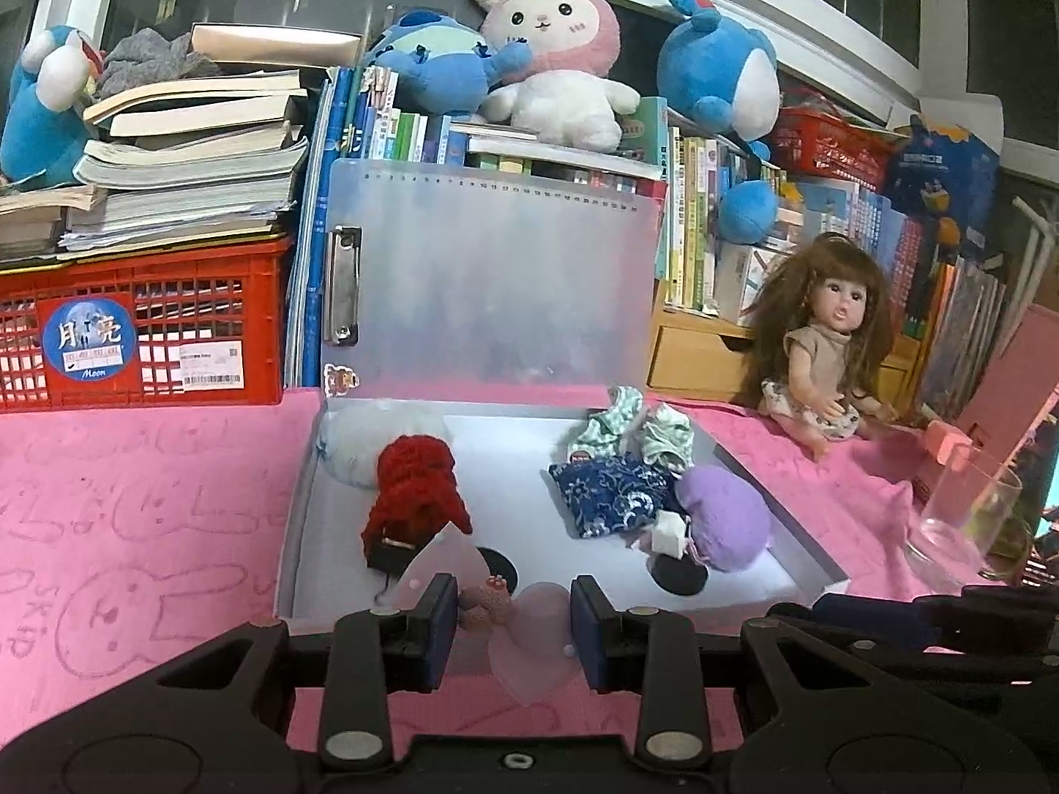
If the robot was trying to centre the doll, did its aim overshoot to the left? yes
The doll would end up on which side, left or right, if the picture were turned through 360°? right
